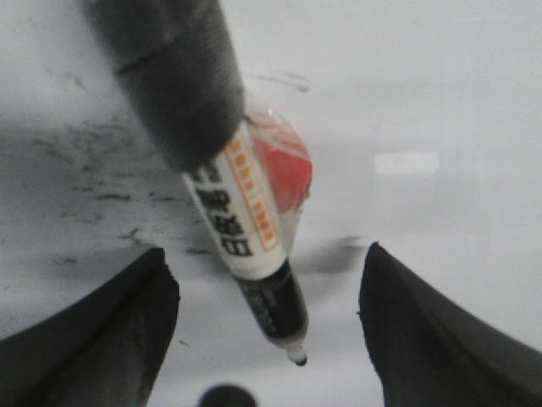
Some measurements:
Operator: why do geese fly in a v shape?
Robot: flying in a v lets each goose save energy by riding the lift from the bird ahead.
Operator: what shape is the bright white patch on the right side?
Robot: a small rectangle
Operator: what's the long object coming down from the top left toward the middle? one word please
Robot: marker
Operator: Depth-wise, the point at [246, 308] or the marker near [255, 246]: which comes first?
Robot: the marker near [255, 246]
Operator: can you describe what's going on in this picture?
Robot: a dark pen-like object with a white label and a clear wrapper with a red patch hangs over a pale surface covered in dark smudges. two dark gripper fingers poke in from the bottom corners. the whole shot is pretty blurry.
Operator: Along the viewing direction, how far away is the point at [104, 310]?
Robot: 8.3cm
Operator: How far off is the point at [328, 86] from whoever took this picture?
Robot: 9.6cm
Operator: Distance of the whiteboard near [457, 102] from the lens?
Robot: 10.1cm
